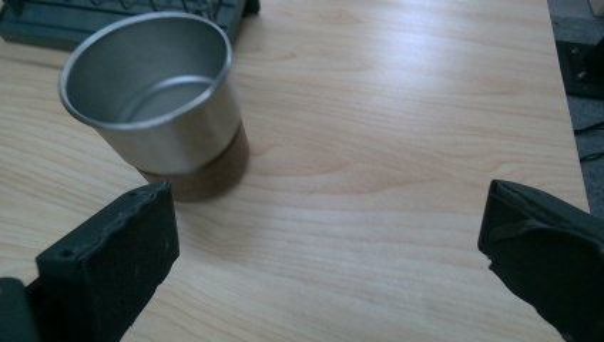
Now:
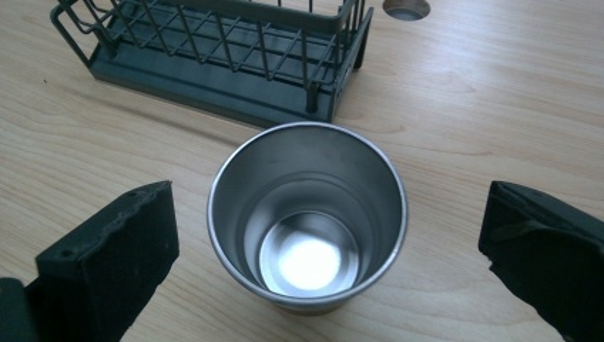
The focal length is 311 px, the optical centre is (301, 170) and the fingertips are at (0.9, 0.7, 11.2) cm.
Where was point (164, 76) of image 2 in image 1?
[71, 28]
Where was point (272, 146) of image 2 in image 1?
[136, 41]
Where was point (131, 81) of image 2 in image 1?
[40, 37]
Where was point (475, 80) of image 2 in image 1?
[363, 14]
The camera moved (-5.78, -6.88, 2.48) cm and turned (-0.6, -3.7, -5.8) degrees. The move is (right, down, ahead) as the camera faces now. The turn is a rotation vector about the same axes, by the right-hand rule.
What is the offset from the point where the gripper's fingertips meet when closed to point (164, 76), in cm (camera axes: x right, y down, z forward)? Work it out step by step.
Match in image 1: (71, 28)
Lens distortion: small
With the camera's turn undone = (71, 28) rotated by (0.6, 3.7, 5.8) degrees = (114, 9)
Parallax in y = 9 − 76 = -67 px
Pixels from centre = 9 − 170 = -161 px
Depth = (focal length × move down − pixels from centre × move ahead) / parallax = (311 × (-6.88) − (-161) × 2.48) / (-67) = (-2139.68 − (-399.28)) / (-67) = -1740.4 / (-67) = 26.0 cm
Right of the camera = (x − centre x) × depth / focal length = (164 − 301) × 26.0 / 311 = -11.5 cm
Down from the camera = (y − centre y) × depth / focal length = (76 − 170) × 26.0 / 311 = -7.9 cm
Offset = (right, down, depth) − fingertips = (-11.5, -7.9, 26.0) − (0.9, 0.7, 11.2) = (-12.4, -8.6, 14.8) cm
If I closed now, would that point be between the fingertips? no
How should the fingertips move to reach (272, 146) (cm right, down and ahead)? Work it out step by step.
Match in image 1: (136, 41)
Lens distortion: small
With the camera's turn undone = (136, 41) rotated by (0.6, 3.7, 5.8) degrees = (174, 26)
Parallax in y = 26 − 146 = -120 px
Pixels from centre = 26 − 170 = -144 px
Depth = (focal length × move down − pixels from centre × move ahead) / parallax = (311 × (-6.88) − (-144) × 2.48) / (-120) = (-2139.68 − (-357.12)) / (-120) = -1782.56 / (-120) = 14.9 cm
Right of the camera = (x − centre x) × depth / focal length = (272 − 301) × 14.9 / 311 = -1.4 cm
Down from the camera = (y − centre y) × depth / focal length = (146 − 170) × 14.9 / 311 = -1.1 cm
Offset = (right, down, depth) − fingertips = (-1.4, -1.1, 14.9) − (0.9, 0.7, 11.2) = (-2.3, -1.8, 3.7) cm
If I closed now, would that point be between the fingertips? no
